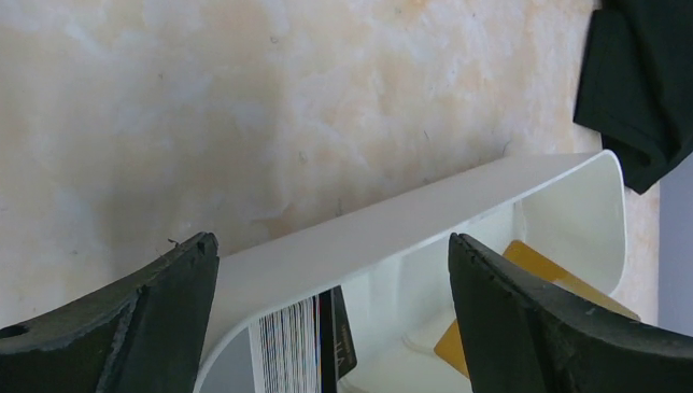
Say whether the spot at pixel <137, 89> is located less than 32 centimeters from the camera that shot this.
yes

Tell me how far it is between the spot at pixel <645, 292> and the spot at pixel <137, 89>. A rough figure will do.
roughly 68 centimeters

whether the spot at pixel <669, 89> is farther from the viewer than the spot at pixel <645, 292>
no

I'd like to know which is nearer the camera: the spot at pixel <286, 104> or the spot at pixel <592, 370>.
the spot at pixel <592, 370>

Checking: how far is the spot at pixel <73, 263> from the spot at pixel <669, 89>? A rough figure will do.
roughly 56 centimeters

